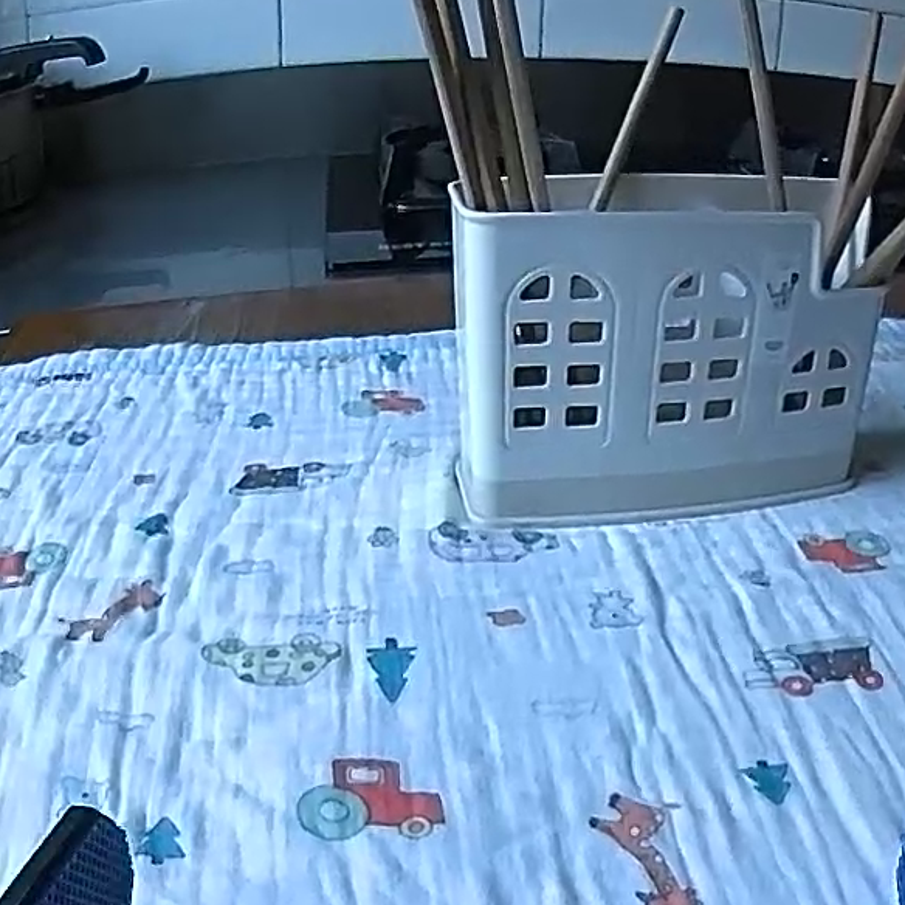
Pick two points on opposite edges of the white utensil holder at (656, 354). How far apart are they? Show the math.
Real size ≈ 15.8 cm
Edges: (666, 175), (672, 514)
Size in the image = sqrt((672 - 666)^2 + (514 - 175)^2) = 339 px
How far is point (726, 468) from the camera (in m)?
0.433
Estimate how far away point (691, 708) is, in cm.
33.3
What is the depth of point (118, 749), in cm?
31.0
